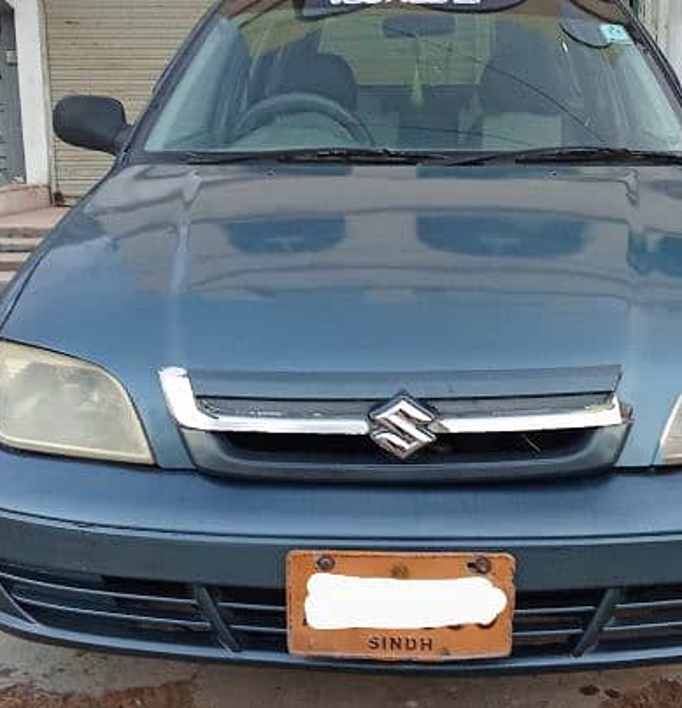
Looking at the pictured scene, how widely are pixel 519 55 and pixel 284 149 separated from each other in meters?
0.79

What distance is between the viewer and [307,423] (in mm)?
1607

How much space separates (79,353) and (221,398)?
0.96ft

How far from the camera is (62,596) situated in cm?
174

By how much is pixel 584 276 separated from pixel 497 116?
98 cm

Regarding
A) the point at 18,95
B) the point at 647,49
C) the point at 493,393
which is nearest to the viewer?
the point at 493,393

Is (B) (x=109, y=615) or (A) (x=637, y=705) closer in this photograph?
(B) (x=109, y=615)

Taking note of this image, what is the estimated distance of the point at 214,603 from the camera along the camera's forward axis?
164 cm

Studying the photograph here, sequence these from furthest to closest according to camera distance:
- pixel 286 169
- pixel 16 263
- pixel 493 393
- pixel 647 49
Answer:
pixel 16 263 → pixel 647 49 → pixel 286 169 → pixel 493 393

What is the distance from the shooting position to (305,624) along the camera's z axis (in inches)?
63.4

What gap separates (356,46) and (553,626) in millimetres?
1856

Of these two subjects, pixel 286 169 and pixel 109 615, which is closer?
pixel 109 615

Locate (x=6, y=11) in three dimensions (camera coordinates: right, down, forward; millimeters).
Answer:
(-3006, -3087, 8897)

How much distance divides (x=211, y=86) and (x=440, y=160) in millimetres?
775

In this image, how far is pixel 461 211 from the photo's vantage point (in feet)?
6.79

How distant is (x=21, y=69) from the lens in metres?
8.93

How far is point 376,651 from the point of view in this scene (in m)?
1.62

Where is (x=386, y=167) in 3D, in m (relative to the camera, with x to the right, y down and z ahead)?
(0.11, -0.46, 2.37)

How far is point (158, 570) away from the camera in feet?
5.31

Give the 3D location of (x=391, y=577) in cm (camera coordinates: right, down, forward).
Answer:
(8, 35, 156)

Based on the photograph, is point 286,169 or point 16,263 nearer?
point 286,169

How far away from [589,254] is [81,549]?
3.49 feet

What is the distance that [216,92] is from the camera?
2780mm
